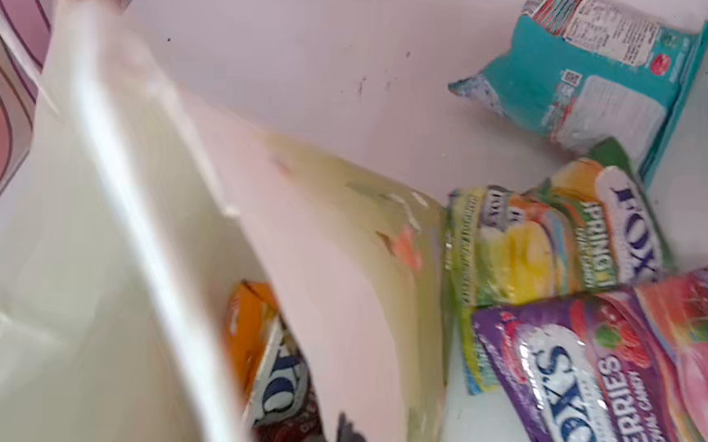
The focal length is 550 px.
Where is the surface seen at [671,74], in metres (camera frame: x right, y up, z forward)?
(0.227, 0.099, 0.395)

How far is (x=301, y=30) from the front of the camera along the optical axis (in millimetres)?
526

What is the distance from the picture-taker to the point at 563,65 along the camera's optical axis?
1.321ft

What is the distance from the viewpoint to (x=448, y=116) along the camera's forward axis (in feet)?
1.506

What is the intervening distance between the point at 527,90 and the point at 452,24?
0.404ft

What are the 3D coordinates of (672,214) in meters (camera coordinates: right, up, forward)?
(0.219, 0.006, 0.392)

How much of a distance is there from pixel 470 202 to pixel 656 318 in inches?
4.58

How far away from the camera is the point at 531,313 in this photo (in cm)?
31.9

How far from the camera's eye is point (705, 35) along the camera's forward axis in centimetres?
41.4

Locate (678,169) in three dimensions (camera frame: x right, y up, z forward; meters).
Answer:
(0.230, 0.037, 0.401)

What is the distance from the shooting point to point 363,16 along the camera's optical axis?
0.515 metres

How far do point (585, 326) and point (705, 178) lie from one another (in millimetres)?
168

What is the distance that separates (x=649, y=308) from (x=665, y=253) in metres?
0.078

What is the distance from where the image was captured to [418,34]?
49.3 cm

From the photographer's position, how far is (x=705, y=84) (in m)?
0.418

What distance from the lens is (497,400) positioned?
384 mm
